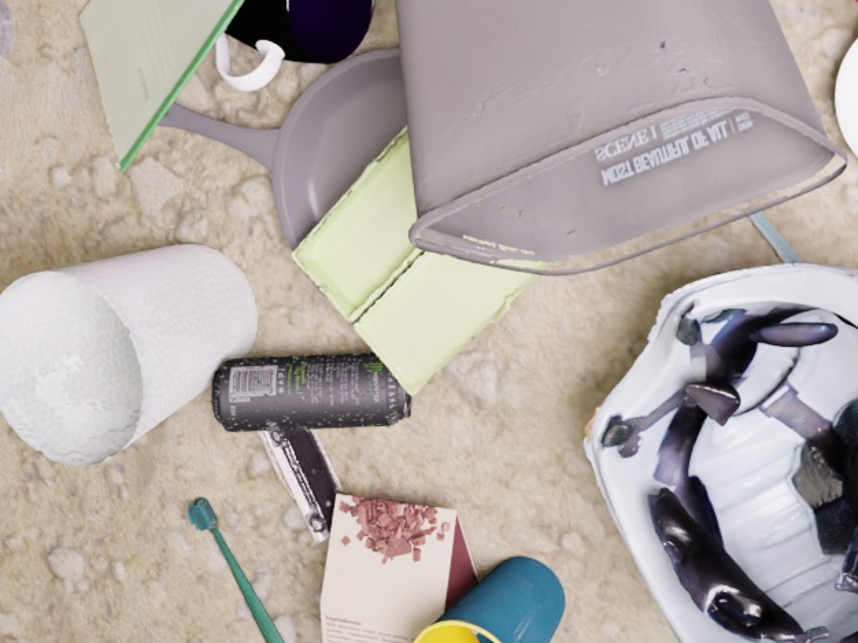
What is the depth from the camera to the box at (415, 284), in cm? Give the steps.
Edges: (345, 192), (474, 338)
Physical size across the line of sight ≈ 12.9 cm
Size in pixels = √((474 − 345)² + (338 − 192)²) = 195 px
Focal length ≈ 1260 px
Distance from the camera = focal length × physical size ÷ size in pixels = 1260 × 12.9 ÷ 195 = 83.4 cm
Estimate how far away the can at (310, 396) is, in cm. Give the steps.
Edges: (212, 405), (410, 396)
Physical size across the line of sight ≈ 14.1 cm
Size in pixels = √((410 − 212)² + (405 − 396)²) = 198 px
Distance from the camera = focal length × physical size ÷ size in pixels = 1260 × 14.1 ÷ 198 = 89.7 cm
